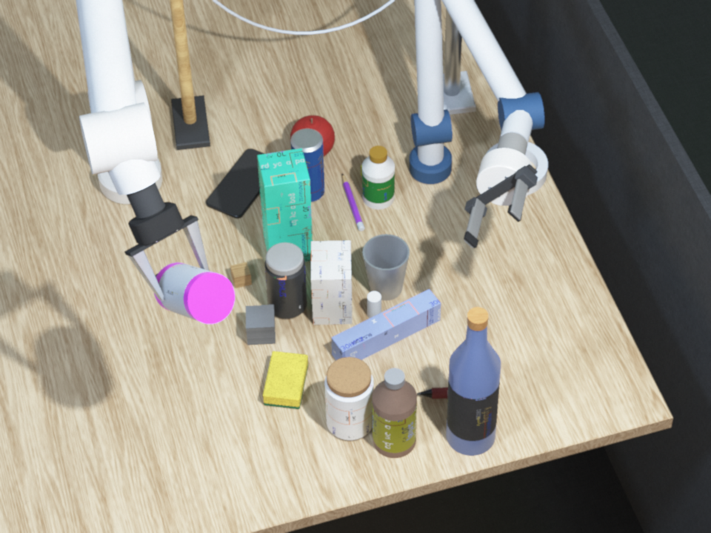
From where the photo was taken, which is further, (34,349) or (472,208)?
(34,349)

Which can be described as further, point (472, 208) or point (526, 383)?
point (526, 383)

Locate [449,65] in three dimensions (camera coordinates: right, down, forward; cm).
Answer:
(16.4, -34.9, 332.5)

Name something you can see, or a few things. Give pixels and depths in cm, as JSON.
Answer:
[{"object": "cube", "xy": [241, 275], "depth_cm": 311.7}, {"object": "pencil", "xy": [352, 204], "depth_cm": 323.2}]

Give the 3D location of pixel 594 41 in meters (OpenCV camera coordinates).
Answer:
(0.405, -0.381, 3.254)

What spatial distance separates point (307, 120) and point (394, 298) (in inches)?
14.60

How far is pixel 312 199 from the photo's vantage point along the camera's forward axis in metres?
3.239

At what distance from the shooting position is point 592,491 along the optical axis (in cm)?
372.2

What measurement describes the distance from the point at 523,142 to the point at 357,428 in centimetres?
50.0

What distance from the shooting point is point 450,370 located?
2795mm

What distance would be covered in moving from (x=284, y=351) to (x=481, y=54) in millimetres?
564

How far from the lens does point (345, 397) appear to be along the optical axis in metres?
2.857

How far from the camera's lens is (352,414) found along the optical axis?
113.47 inches

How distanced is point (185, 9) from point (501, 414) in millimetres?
1064

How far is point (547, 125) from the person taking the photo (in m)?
3.632

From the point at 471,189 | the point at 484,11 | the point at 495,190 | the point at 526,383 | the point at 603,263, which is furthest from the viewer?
the point at 484,11

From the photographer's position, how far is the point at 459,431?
2880mm

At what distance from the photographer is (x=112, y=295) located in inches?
123.16
